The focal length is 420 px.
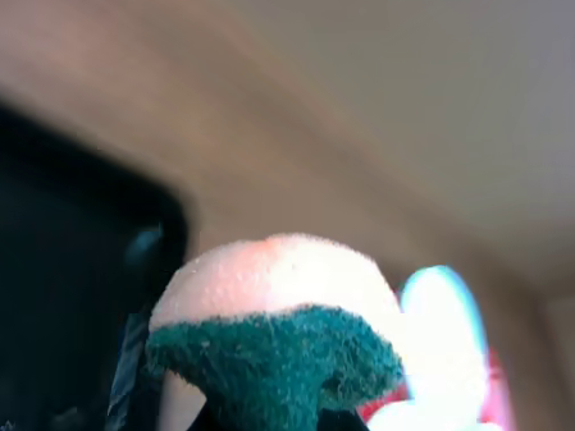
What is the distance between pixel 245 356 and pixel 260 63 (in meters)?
0.424

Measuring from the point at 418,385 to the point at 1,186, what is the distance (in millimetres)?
402

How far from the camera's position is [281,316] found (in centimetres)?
6.5

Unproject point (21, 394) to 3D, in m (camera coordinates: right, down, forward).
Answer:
(-0.124, 0.084, 0.190)

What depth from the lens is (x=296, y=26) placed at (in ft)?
1.480

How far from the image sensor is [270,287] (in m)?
0.069

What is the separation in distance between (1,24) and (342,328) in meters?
0.296

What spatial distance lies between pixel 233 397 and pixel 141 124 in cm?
27.4

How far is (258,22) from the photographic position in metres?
0.450

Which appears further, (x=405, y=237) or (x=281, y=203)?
(x=405, y=237)

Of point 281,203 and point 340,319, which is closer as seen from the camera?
point 340,319

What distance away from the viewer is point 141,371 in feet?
0.763

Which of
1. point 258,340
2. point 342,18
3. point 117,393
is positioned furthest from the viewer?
point 342,18

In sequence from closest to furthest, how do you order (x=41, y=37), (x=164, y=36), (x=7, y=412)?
(x=7, y=412) < (x=41, y=37) < (x=164, y=36)

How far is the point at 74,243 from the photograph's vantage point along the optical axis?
233mm

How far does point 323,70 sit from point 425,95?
0.135 metres

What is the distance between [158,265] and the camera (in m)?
0.262

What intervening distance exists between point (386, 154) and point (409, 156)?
49 millimetres

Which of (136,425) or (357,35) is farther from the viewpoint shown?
(357,35)

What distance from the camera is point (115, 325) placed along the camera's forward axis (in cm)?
23.3

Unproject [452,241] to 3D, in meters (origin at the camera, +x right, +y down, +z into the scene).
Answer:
(0.261, 0.041, 0.660)

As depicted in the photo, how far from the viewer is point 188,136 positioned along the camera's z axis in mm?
333

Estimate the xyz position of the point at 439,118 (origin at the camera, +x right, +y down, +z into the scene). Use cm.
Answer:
(20.3, -13.0, 55.6)
